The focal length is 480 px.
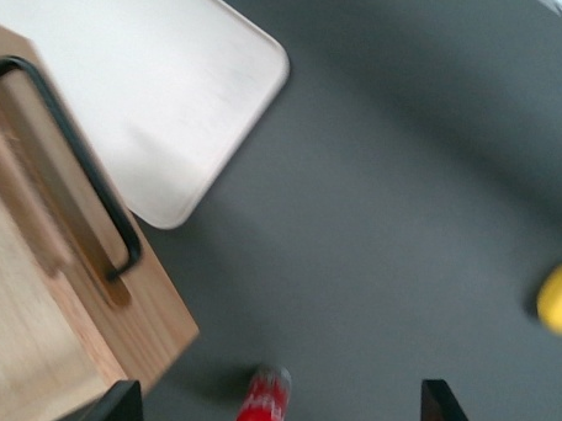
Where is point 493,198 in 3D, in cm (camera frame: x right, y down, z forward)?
(25.6, -1.4, 55.9)

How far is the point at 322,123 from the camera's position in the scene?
1.874ft

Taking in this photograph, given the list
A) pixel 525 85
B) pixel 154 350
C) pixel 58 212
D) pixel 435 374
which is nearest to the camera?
pixel 58 212

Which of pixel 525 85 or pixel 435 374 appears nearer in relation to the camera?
pixel 525 85

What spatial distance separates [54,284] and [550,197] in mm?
534

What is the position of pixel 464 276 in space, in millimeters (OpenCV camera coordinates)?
(226, 81, 572)

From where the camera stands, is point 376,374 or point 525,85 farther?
point 376,374

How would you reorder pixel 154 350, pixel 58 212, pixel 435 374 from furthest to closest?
pixel 435 374 > pixel 154 350 > pixel 58 212

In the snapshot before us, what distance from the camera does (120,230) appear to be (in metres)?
0.317

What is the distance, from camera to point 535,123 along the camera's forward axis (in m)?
0.546

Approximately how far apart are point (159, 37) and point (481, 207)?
0.437m

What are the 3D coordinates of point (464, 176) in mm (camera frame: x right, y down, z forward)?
(220, -41, 560)

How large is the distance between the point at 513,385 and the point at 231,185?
0.438 metres

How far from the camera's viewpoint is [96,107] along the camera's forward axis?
596 mm

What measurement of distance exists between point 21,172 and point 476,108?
47.5 centimetres

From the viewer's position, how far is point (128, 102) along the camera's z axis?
59.1cm

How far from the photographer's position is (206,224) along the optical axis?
59.8 cm

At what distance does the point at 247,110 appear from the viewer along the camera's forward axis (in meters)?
0.578

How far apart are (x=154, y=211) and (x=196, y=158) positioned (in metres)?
0.085

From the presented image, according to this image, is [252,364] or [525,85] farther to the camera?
[252,364]

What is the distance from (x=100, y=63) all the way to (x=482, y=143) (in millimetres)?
469

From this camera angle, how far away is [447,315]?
1.897ft

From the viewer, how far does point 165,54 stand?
58.1 centimetres
